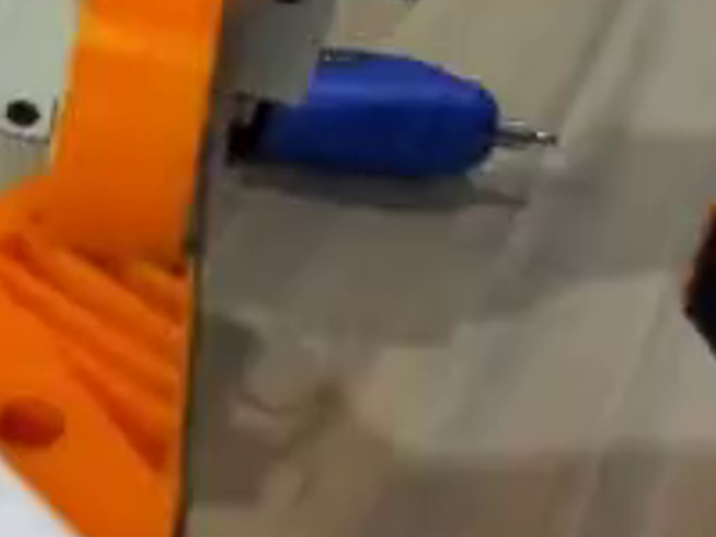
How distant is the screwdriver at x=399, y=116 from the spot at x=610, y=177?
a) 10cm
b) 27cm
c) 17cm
a
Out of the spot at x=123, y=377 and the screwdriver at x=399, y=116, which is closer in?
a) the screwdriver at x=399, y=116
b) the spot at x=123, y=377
b
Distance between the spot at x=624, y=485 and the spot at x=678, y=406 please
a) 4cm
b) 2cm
a
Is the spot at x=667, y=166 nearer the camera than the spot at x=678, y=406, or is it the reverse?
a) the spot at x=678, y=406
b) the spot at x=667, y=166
a
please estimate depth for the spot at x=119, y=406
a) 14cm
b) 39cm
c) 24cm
a
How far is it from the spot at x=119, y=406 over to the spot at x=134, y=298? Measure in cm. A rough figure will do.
2cm
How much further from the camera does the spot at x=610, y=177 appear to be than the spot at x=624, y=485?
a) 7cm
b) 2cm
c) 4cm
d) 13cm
d
